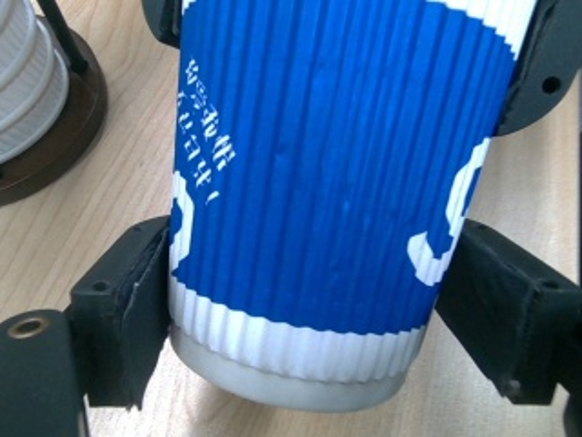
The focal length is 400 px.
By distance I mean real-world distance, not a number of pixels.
Question: What's the distance between the spot at (270, 345) and the spot at (168, 170)? Roughly is fine. Answer in a sentence.
Answer: A straight line from the spot at (270, 345) to the spot at (168, 170) would be 126 mm long.

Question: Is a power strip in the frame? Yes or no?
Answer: no

